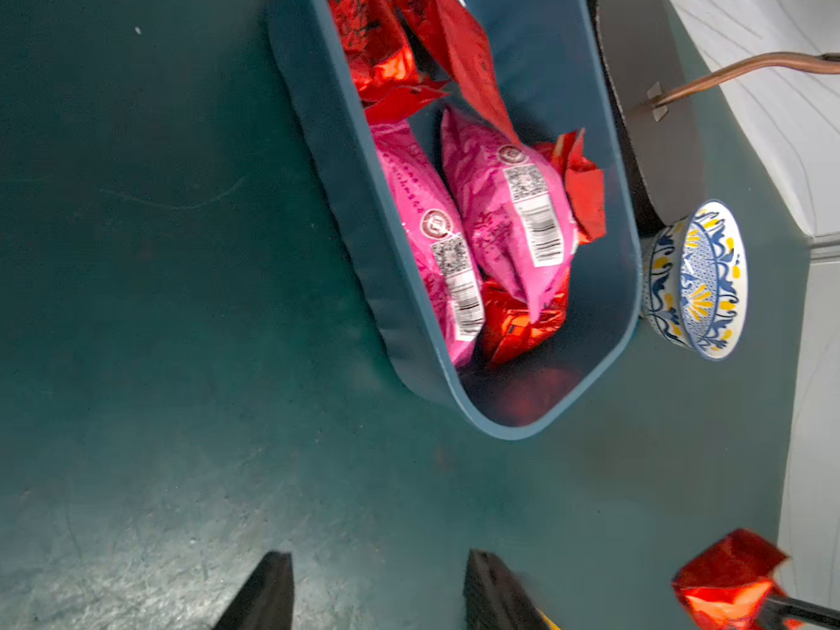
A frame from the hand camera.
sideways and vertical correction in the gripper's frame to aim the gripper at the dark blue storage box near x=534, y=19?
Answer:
8.4 cm right, then 13.6 cm up
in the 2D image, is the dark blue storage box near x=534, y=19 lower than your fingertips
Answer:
no
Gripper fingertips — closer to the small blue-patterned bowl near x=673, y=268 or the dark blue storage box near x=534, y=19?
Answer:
dark blue storage box
